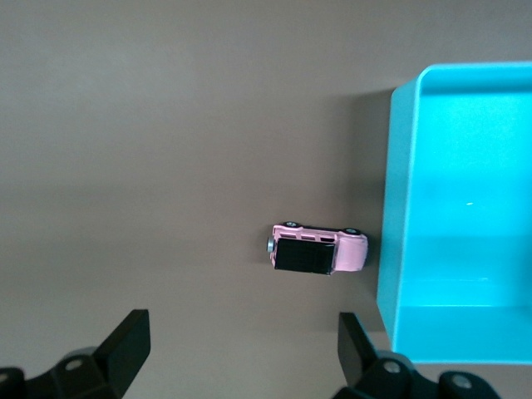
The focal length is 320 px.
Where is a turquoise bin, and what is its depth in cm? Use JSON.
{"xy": [455, 294], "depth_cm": 45.6}
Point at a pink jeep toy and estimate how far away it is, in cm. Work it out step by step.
Pixel: (298, 248)
Opposite edges: (267, 243), (366, 254)
Span in pixels = √((366 - 267)² + (254 - 243)²) = 100 px
True span ≈ 12.9 cm
Distance = focal length · true span / span in pixels = 320 · 12.9 / 100 = 41.3 cm
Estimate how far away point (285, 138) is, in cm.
40.8
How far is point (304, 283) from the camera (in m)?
0.46
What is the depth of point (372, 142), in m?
0.41
